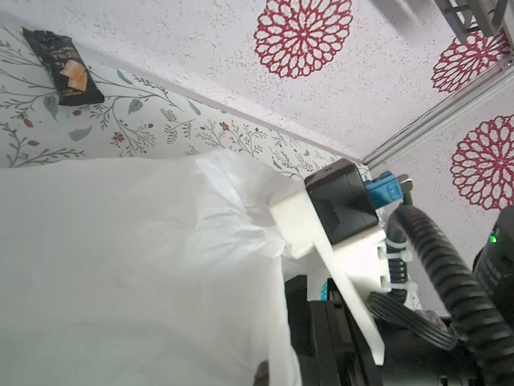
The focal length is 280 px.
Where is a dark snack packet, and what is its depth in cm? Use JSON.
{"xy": [52, 47], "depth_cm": 32.7}
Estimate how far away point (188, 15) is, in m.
0.421
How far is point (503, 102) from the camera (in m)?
0.683
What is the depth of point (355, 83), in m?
0.629
